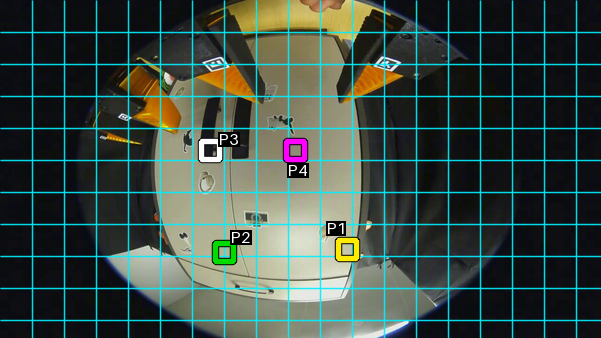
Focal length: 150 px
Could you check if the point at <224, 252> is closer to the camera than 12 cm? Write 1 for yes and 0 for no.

0

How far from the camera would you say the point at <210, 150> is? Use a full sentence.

The point at <210, 150> lies at roughly 22.1 cm from the camera.

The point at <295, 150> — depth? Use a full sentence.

From the lens, the point at <295, 150> is about 26.2 cm away.

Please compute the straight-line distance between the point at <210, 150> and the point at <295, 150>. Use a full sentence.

distance from the point at <210, 150> to the point at <295, 150> is roughly 15.0 cm

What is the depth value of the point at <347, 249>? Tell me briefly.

The camera depth at the point at <347, 249> is 26.1 cm.

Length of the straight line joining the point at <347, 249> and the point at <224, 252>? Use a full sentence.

The 3D distance between the point at <347, 249> and the point at <224, 252> comes to 27.8 cm.

